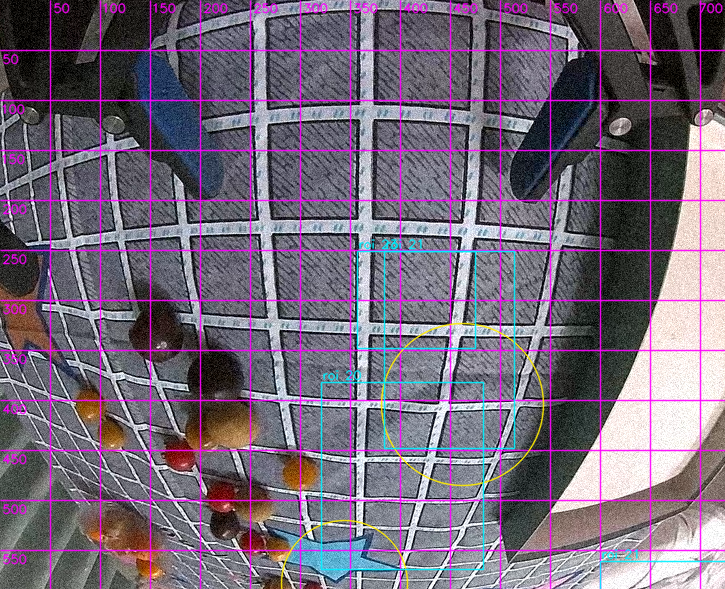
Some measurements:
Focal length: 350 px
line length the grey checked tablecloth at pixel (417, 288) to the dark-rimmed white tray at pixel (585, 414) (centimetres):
10.4
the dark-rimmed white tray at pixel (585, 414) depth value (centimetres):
13.3
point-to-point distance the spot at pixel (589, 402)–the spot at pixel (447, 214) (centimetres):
11.1
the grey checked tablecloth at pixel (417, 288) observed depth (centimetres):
13.7
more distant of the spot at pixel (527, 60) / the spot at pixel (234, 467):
spot at pixel (234, 467)
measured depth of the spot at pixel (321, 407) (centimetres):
16.5
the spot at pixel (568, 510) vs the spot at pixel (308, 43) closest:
spot at pixel (308, 43)
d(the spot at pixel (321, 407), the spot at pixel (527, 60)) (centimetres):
17.8
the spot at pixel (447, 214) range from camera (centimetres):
12.4
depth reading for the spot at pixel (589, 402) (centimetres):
13.2
